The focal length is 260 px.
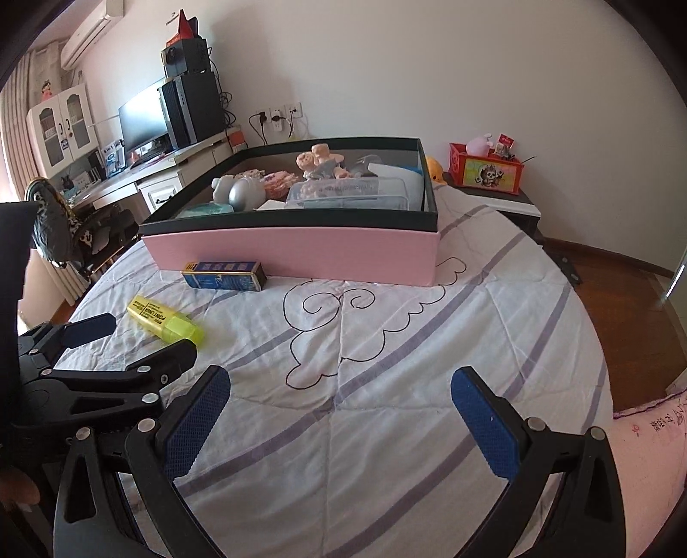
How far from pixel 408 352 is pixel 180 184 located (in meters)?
1.131

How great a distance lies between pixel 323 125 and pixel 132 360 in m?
1.337

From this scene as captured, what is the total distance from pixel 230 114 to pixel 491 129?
138.0 cm

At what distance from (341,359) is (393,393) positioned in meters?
0.037

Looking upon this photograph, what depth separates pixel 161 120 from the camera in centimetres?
100.7

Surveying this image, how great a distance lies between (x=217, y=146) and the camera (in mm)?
1059

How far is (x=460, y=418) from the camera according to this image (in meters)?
0.115

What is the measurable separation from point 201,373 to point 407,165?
352mm

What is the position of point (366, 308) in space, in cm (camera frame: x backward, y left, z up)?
(-17.8, -1.9, -1.0)

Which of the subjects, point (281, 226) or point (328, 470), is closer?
point (328, 470)

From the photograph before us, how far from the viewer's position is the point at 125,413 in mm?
69

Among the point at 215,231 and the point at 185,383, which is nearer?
the point at 185,383

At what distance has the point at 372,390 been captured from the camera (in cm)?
13.6

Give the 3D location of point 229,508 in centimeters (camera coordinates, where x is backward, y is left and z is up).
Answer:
(-9.1, 5.4, -10.7)

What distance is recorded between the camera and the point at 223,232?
194 mm

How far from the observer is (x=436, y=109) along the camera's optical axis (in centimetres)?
97.4

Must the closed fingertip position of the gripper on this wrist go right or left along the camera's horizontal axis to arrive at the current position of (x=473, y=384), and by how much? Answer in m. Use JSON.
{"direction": "right", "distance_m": 0.051}

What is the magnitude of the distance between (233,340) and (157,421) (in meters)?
0.109

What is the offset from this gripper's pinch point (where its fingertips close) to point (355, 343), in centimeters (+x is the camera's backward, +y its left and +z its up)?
(-3.0, -0.9, 0.6)

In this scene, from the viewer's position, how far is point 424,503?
0.287 ft

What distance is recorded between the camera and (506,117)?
2.921 ft

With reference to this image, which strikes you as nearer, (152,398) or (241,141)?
(152,398)

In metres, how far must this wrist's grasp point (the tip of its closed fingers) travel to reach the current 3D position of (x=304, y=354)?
0.036

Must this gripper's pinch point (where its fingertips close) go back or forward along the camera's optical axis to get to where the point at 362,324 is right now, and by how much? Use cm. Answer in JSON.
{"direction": "forward", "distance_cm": 4.1}

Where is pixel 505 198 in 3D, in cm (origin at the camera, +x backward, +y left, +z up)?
(-94.9, -74.0, 42.6)

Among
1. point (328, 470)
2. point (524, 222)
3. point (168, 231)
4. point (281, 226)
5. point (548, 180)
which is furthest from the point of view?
point (548, 180)

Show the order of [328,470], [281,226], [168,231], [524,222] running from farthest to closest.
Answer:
[524,222] > [168,231] > [281,226] > [328,470]
